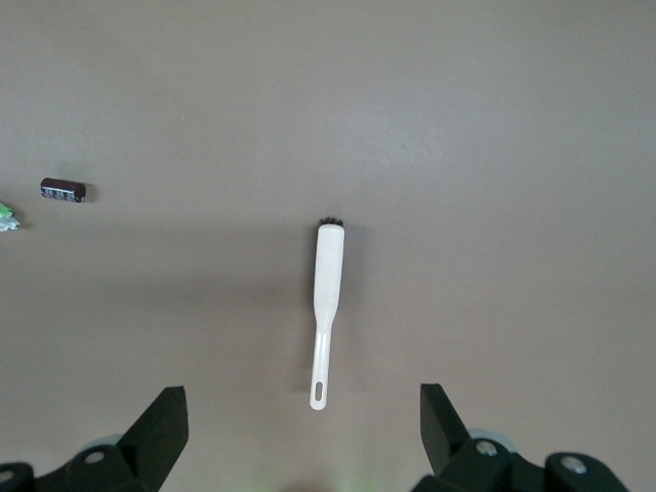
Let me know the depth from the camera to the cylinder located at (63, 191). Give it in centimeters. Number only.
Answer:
58.4
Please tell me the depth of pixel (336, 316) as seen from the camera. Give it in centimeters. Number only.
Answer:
65.1
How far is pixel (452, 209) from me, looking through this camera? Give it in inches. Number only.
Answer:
24.3
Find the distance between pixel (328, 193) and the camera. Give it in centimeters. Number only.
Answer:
61.2
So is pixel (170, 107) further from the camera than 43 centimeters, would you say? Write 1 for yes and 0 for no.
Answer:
1
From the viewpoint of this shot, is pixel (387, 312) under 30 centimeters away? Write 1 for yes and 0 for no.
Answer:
0
